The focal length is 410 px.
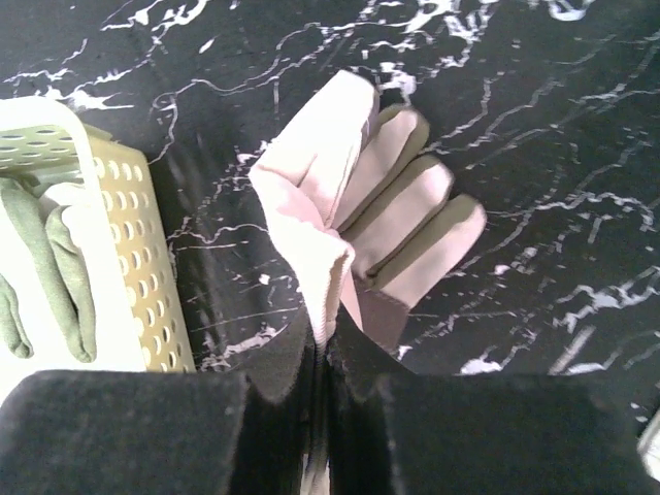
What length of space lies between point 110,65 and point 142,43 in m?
0.023

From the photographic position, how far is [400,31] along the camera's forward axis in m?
0.239

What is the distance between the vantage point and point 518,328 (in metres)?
0.270

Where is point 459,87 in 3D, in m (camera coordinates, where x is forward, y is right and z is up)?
(0.246, 0.079, 0.101)

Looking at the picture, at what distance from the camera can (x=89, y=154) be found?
163 mm

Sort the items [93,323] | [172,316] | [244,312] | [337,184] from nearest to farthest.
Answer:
[337,184], [93,323], [172,316], [244,312]

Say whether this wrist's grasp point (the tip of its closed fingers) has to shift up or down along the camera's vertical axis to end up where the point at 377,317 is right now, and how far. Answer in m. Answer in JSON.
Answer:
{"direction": "down", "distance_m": 0.021}

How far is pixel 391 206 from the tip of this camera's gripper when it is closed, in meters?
0.108

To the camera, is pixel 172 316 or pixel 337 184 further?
pixel 172 316

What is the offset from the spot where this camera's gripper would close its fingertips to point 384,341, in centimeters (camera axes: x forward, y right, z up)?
(11.2, 3.7, -3.8)

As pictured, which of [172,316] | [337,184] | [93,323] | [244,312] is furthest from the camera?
[244,312]

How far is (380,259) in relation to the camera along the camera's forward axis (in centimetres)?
24.8

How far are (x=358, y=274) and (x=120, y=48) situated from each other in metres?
0.194

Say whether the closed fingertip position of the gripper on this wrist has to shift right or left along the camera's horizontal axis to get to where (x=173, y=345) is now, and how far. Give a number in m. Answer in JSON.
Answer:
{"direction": "left", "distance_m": 0.086}

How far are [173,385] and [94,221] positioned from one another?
0.626ft

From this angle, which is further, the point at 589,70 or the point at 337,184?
the point at 589,70

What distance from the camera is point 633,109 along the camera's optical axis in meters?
0.253

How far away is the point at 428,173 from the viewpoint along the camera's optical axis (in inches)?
9.22

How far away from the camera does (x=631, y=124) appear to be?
254mm

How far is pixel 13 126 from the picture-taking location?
16.0cm

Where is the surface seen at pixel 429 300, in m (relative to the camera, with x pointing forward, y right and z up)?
(0.265, 0.065, -0.032)

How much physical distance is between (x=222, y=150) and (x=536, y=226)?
20.5 centimetres

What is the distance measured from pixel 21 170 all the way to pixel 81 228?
0.242 feet

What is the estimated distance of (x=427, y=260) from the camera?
0.245m

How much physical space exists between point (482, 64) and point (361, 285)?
0.154 meters

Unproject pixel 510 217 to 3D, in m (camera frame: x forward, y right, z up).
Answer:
(0.259, 0.116, 0.022)
